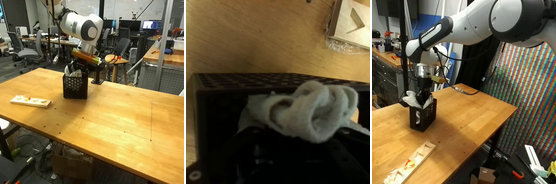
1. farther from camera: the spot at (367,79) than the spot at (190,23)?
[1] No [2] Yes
2
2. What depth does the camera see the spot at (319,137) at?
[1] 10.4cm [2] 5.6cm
1
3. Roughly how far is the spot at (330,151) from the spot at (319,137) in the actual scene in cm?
0.9cm
